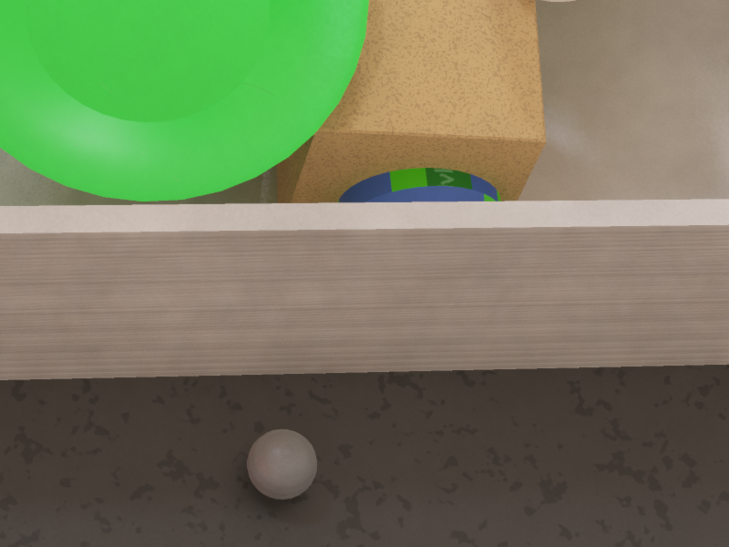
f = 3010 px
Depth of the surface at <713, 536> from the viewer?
Close to 1.114 m.
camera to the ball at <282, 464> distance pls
The depth is 1.069 m.
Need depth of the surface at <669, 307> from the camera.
Estimated at 1.092 m.
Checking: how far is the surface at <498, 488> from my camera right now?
Roughly 1.107 m.
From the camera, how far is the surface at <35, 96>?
The depth is 1.051 m.
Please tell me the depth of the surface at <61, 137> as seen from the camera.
1.044 m, roughly.
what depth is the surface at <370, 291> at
It's 1.052 m away.
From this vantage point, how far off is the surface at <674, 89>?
Maybe 1.192 m.
